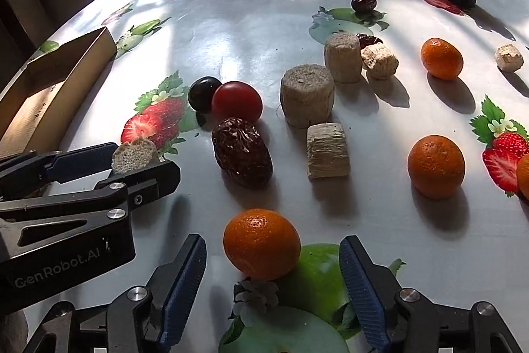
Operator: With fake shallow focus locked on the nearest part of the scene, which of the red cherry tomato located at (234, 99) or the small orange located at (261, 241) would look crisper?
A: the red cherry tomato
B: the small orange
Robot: B
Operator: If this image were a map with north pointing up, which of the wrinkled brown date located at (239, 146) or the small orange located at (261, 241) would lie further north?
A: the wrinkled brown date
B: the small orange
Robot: A
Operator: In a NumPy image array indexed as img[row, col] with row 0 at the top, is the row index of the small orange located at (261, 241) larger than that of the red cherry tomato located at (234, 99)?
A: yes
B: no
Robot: A
